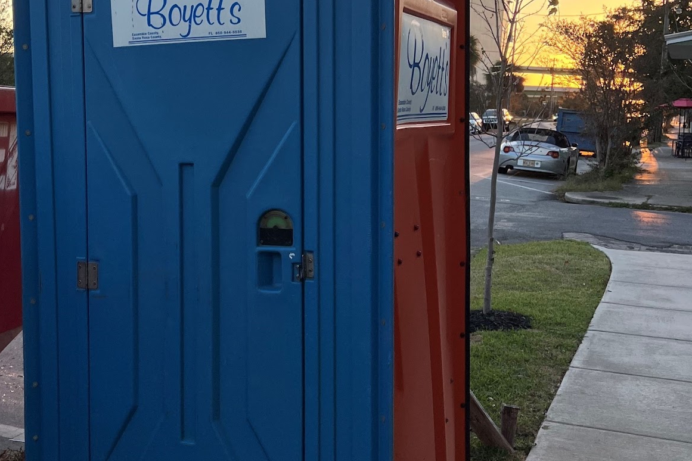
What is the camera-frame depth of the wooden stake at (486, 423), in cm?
479.7
